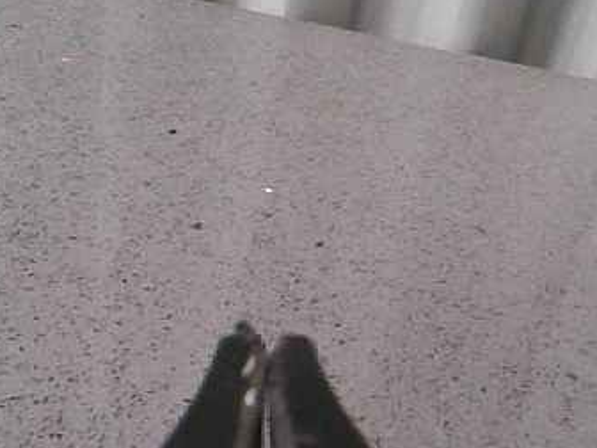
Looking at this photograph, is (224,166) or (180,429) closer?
(180,429)

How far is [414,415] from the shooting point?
33.9 centimetres

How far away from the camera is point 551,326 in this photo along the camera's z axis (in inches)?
15.63

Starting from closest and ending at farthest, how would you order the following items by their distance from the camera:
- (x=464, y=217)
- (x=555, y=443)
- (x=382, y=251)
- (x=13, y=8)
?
(x=555, y=443) → (x=382, y=251) → (x=464, y=217) → (x=13, y=8)

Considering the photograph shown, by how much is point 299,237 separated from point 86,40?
241mm

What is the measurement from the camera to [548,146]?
0.544 m

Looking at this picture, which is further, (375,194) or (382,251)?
(375,194)

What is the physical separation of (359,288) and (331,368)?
0.056 meters

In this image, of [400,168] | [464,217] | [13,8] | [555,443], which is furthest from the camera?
[13,8]

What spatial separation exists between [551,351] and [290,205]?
0.142m

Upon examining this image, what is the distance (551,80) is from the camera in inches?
24.87

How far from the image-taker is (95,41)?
1.863 feet

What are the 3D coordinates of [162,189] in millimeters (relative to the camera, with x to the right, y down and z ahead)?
(-69, -18, 437)

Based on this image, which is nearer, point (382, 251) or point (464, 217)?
point (382, 251)

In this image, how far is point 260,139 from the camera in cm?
49.5

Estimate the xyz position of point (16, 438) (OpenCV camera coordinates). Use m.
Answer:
(-0.096, 0.072, 0.300)

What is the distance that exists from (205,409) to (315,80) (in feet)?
1.616

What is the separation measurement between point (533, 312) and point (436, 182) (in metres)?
0.107

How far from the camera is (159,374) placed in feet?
1.094

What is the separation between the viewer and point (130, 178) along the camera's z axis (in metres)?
0.441

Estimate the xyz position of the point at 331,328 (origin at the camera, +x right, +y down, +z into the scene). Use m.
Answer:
(0.014, 0.044, 0.371)

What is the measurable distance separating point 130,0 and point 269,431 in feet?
1.927

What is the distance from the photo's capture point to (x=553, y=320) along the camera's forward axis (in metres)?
0.400
